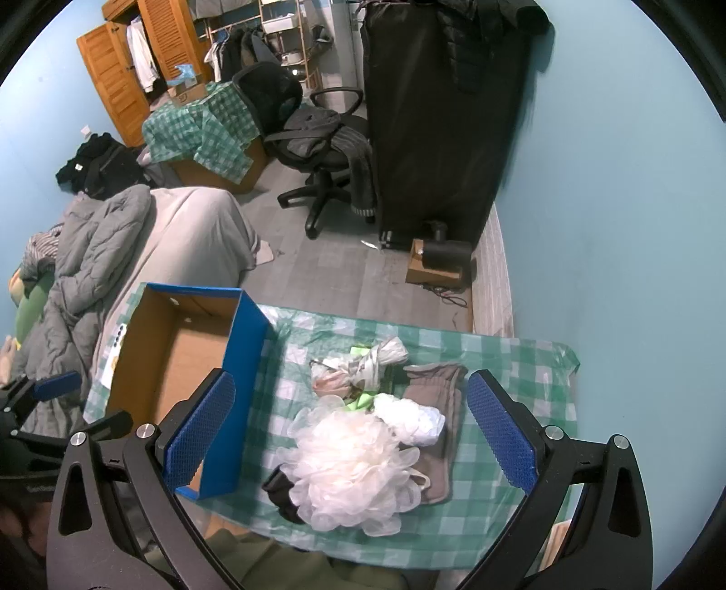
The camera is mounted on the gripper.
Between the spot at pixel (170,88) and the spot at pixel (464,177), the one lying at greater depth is the spot at pixel (170,88).
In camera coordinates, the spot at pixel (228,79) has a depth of 148 centimetres.
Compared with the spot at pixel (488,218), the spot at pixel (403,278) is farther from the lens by 29 centimetres.
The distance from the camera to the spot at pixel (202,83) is 115 centimetres.
